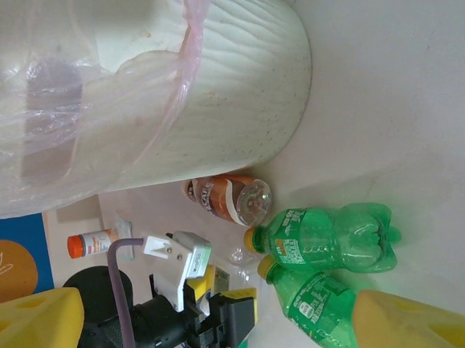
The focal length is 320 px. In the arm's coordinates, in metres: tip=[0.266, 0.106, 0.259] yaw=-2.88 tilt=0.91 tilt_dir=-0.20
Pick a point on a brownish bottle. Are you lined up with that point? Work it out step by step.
Brownish bottle: pixel (227, 197)
Going straight down, the gripper lands at: (447, 212)
Gap right in the image ≈ -0.195 m
Gap up in the image ≈ -0.003 m
Image right, in the arm's axes = (cos(yaw), sin(yaw)) = (cos(-2.88), sin(-2.88)) = (-0.966, -0.259)
Image up, in the arm's axes = (-sin(yaw), cos(yaw)) = (0.259, -0.966)
Move = gap right × image right + gap up × image up = -0.195 × (-0.966, -0.259) + (-0.003) × (0.259, -0.966) = (0.188, 0.053) m
Goal = tip + move = (0.266, 0.106) + (0.188, 0.053) = (0.454, 0.159) m
Distance to move = √(0.188² + 0.053²) = 0.195 m
Lined up (within 0.02 m)? 0.195 ≥ 0.02, so no
